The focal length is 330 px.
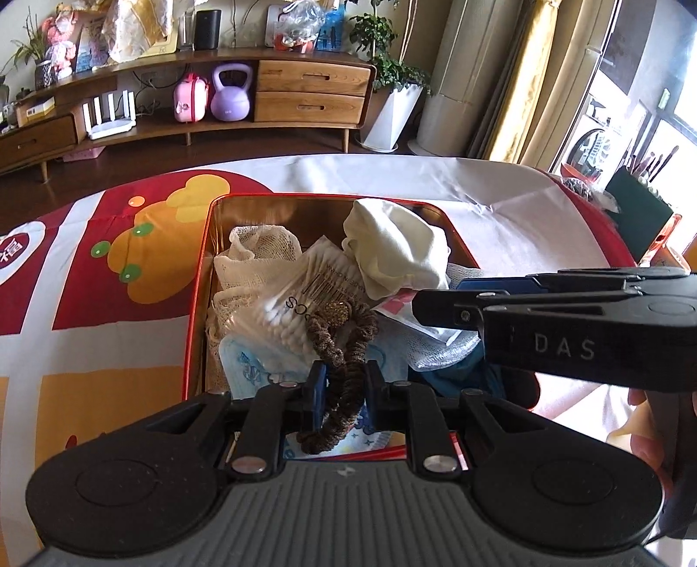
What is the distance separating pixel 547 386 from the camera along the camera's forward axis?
0.746 ft

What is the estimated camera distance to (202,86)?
108.5 centimetres

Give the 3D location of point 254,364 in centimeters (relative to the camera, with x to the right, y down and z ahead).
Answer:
(-4.9, 4.0, 16.8)

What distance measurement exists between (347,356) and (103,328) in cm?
18.2

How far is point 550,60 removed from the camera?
1.041m

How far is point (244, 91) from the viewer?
1.156 meters

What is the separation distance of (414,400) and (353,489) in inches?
1.65

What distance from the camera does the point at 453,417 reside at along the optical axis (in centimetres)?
8.9

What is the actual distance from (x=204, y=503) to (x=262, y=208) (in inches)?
8.43

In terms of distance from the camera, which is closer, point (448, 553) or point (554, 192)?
point (448, 553)

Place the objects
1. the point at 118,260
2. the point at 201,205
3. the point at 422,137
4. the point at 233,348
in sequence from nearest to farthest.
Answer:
1. the point at 233,348
2. the point at 118,260
3. the point at 201,205
4. the point at 422,137

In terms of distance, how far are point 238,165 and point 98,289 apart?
22.9cm

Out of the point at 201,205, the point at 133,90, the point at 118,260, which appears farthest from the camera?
the point at 133,90

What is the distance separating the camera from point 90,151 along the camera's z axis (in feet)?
3.737

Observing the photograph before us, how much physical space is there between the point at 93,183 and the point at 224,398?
4.973ft

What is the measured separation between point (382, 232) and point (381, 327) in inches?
2.02

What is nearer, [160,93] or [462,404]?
[462,404]

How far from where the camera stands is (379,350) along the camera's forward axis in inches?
6.79

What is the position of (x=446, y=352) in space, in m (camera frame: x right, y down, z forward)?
(0.054, 0.033, 0.167)

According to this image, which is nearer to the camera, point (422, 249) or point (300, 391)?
point (300, 391)

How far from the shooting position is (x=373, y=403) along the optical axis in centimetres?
9.9

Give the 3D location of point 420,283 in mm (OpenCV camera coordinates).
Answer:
(41, -4, 175)

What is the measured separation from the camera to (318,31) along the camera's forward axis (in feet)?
3.659
